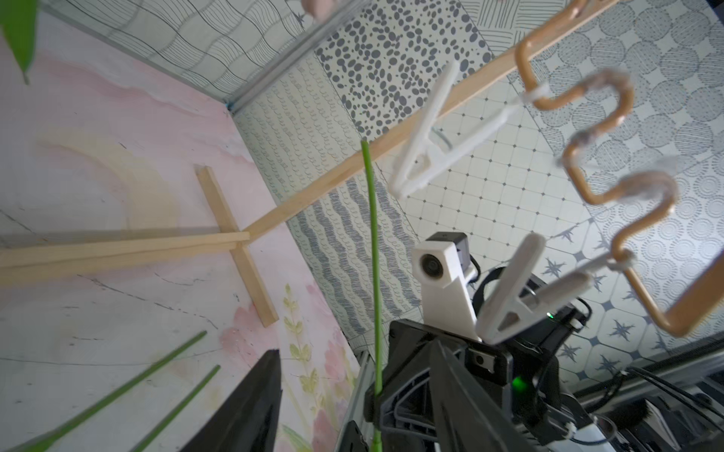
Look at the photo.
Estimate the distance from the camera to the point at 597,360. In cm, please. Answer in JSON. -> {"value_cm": 57.4}
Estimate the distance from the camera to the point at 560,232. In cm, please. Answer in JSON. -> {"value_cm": 56.1}
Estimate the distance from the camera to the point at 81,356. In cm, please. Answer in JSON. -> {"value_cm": 21.1}
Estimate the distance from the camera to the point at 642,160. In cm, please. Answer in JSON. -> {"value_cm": 51.7}
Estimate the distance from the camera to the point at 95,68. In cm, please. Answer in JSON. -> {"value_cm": 36.0}
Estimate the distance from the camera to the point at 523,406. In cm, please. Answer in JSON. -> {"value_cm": 25.2}
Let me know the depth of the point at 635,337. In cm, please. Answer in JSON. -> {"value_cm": 55.3}
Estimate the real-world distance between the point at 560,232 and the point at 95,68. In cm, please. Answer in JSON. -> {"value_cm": 87.6}
